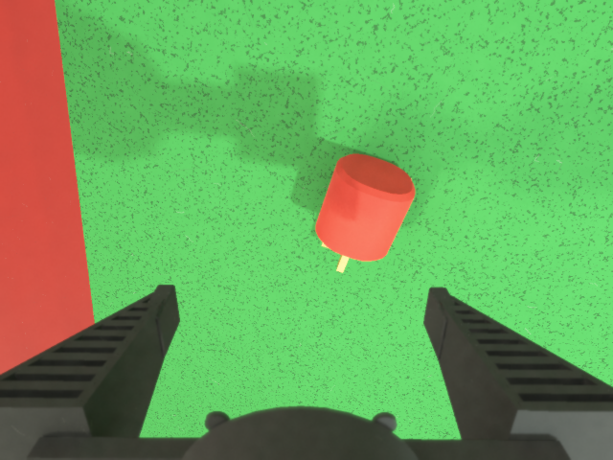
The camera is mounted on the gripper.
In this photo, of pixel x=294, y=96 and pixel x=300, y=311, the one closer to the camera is pixel x=294, y=96.
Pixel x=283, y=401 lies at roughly 37cm from the camera.
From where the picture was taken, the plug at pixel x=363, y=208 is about 21cm away.
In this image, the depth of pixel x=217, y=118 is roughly 24cm.
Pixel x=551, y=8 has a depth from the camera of 19cm.
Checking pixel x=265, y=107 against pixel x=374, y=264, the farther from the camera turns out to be pixel x=374, y=264.
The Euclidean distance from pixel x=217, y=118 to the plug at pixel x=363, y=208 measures 10cm.
